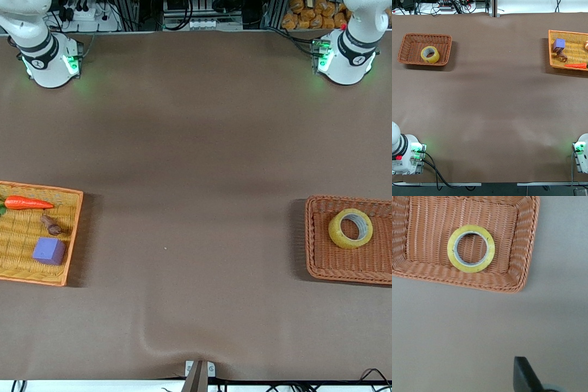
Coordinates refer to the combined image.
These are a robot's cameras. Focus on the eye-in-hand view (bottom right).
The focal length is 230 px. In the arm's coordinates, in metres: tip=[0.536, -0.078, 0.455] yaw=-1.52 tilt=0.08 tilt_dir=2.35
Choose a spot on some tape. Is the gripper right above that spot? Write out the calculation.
Tape: pixel (471, 269)
Spot straight below the gripper: (466, 283)
Offset right in the picture ~ 0.013 m
Offset up in the picture ~ 0.033 m
Picture right, in the arm's axes = (cos(yaw), sin(yaw)) = (cos(-1.52), sin(-1.52)) = (0.051, -0.999)
Picture up, in the arm's axes = (-sin(yaw), cos(yaw)) = (0.999, 0.051)
Move = offset right * picture right + offset up * picture up = 0.013 * (0.051, -0.999) + 0.033 * (0.999, 0.051) = (0.034, -0.011) m
Goal = tip + move = (0.536, -0.078) + (0.034, -0.011) = (0.570, -0.089) m
Length of the move = sqrt(0.034**2 + (-0.011)**2) = 0.036 m
Lined up (within 0.02 m)? 0.036 >= 0.02, so no
